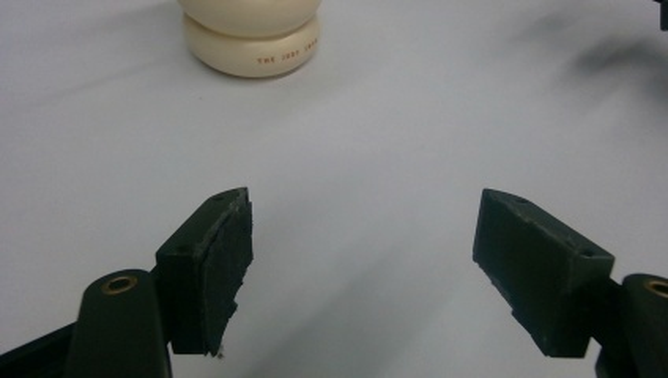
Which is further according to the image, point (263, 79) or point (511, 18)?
point (511, 18)

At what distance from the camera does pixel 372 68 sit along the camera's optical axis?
279 mm

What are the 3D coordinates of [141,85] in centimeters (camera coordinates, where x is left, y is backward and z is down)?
(13.4, -23.7, -7.2)

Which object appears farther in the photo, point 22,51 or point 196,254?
point 22,51

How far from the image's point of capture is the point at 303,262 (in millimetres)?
177

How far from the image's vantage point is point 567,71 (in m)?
0.310

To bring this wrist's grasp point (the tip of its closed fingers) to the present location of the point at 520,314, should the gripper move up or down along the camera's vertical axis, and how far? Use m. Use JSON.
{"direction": "down", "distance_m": 0.023}

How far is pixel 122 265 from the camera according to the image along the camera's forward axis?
165mm

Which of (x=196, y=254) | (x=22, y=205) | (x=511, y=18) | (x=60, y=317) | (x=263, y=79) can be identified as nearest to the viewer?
(x=196, y=254)

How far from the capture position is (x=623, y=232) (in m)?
0.213

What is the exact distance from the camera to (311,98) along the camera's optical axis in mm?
250

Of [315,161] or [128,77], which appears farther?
[128,77]

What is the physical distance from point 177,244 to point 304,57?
0.706 ft

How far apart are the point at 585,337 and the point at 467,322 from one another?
0.106 meters

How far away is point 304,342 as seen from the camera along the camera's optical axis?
15.5 cm

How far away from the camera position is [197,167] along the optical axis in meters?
0.203

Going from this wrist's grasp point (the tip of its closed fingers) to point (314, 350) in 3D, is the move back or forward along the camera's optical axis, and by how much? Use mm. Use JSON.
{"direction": "forward", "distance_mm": 41}

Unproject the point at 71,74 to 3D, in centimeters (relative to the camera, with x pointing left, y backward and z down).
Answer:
(18.3, -23.6, -7.9)

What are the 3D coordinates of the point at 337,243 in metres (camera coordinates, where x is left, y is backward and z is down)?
(-0.003, -0.186, 0.030)

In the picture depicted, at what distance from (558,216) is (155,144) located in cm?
25.6

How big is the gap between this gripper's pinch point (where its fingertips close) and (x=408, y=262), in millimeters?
85

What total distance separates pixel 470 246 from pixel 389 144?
0.084 m

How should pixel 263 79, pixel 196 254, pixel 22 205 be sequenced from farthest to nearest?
pixel 263 79 > pixel 22 205 > pixel 196 254

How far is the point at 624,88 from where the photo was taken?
0.305 meters

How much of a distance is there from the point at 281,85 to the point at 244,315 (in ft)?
0.545

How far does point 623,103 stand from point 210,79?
343 millimetres

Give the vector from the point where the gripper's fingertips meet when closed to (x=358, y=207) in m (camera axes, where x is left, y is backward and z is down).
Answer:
(-0.004, -0.088, 0.004)
